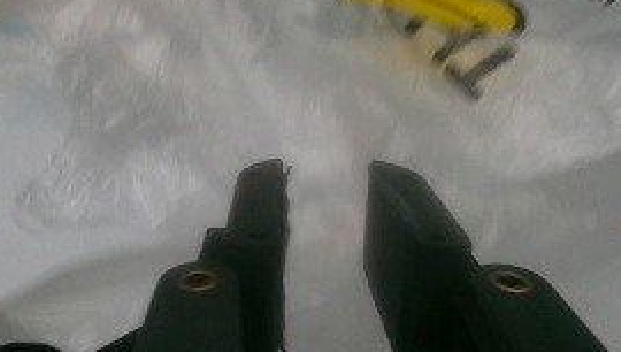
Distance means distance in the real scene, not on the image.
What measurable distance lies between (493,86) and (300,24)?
0.12 m

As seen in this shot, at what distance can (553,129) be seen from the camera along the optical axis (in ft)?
0.79

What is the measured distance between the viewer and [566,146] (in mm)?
234

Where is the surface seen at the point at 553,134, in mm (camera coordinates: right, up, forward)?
(113, 19, 239)

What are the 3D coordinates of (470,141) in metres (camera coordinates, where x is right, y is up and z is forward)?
(0.075, 0.016, 0.239)

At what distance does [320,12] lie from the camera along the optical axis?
0.32m

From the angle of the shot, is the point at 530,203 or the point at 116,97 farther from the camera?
the point at 116,97

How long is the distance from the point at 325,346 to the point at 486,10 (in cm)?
24.1

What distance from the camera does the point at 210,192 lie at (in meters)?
0.22

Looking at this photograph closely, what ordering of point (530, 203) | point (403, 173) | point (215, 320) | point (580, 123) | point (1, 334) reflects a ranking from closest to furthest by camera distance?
point (215, 320) < point (403, 173) < point (1, 334) < point (530, 203) < point (580, 123)

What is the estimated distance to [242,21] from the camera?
1.045 feet

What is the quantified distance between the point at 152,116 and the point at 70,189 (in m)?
0.06

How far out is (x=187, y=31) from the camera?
12.28 inches

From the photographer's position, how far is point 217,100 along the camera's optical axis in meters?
0.27

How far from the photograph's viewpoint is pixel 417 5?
32.2 centimetres

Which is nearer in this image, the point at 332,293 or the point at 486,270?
the point at 486,270

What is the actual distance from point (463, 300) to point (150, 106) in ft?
0.74
